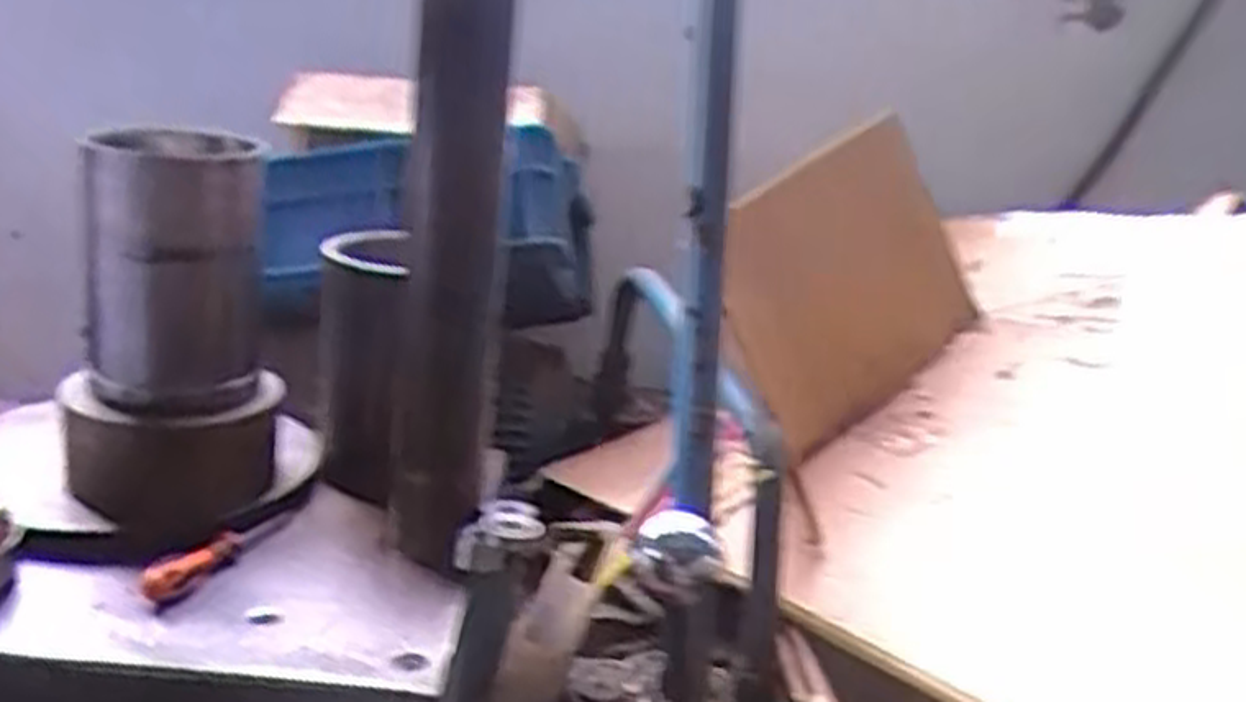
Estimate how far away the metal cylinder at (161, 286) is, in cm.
85.1
